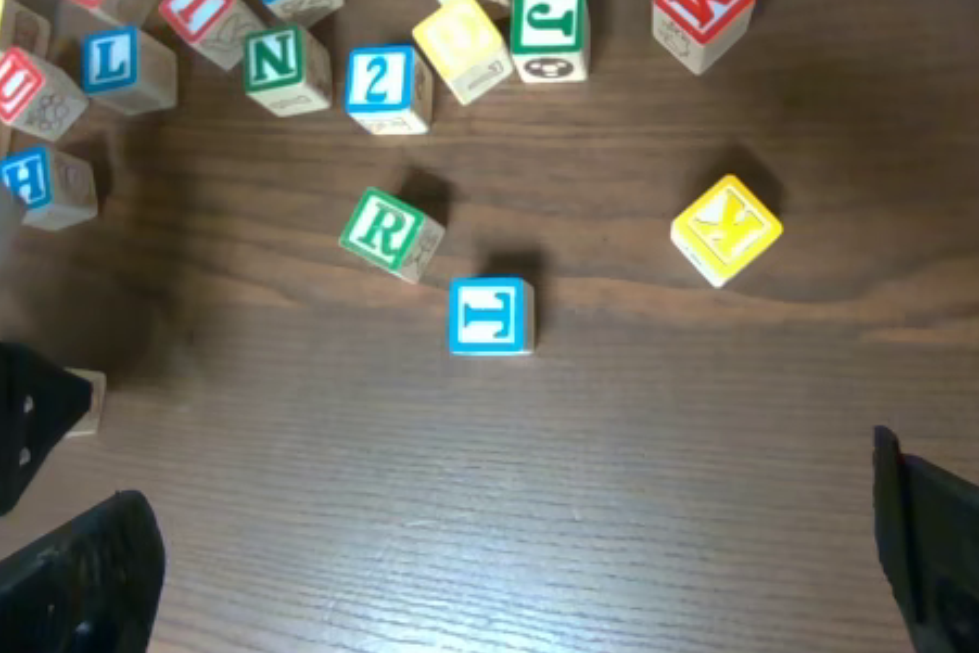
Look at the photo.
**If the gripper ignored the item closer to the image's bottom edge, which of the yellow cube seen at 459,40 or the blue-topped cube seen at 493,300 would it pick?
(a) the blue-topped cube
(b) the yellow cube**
b

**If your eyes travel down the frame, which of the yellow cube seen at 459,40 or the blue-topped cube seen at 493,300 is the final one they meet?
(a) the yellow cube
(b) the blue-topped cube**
b

